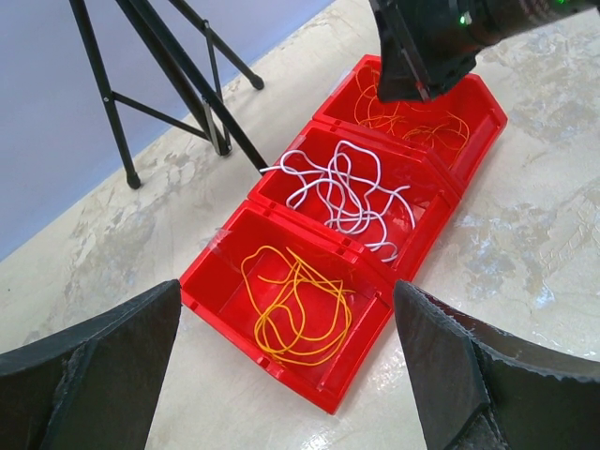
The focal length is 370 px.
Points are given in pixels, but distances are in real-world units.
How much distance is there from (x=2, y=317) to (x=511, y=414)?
0.626m

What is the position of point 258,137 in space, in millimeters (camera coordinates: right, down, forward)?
(-71, -134, 541)

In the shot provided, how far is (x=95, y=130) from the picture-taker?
571mm

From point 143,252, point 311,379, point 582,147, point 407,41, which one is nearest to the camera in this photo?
point 407,41

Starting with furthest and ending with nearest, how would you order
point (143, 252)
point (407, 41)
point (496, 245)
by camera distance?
point (143, 252) > point (496, 245) > point (407, 41)

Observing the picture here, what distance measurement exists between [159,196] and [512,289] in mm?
461

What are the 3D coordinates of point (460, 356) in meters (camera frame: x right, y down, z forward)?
(0.037, 0.030, 0.086)

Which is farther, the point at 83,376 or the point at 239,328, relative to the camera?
the point at 239,328

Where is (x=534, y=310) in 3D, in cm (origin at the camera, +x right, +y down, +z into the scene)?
(20.8, 7.5, 32.8)

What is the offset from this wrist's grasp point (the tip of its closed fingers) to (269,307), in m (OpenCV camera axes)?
(-0.028, 0.055, 0.215)

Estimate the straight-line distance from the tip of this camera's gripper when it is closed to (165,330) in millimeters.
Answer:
47

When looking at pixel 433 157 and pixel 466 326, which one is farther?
pixel 433 157

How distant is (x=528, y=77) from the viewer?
466 mm

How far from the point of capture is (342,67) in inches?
22.51

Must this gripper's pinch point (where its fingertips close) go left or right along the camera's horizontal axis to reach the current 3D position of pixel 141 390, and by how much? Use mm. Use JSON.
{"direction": "left", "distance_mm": 42}

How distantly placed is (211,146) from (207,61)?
0.589 ft

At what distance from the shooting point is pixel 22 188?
21.62 inches

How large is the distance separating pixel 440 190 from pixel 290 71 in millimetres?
363

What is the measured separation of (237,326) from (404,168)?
240 millimetres

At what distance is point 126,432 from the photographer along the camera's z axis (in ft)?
0.330

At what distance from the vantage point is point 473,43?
0.252m

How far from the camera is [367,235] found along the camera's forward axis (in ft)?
1.333

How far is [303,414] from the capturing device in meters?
0.334

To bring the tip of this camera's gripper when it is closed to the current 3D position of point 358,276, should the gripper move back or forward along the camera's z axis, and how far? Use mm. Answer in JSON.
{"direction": "forward", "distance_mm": 178}

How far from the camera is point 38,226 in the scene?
0.572 m

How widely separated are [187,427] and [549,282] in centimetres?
37.3
